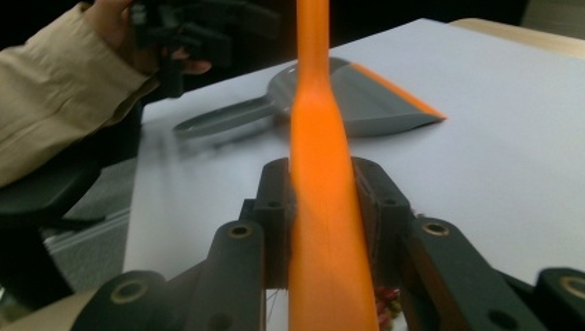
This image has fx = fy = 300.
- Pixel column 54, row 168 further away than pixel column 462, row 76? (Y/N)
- N
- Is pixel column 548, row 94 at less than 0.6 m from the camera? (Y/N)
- Y
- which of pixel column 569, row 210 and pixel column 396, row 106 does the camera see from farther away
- pixel column 396, row 106
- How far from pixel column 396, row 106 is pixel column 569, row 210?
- approx. 0.166 m
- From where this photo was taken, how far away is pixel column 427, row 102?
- approx. 0.321 m
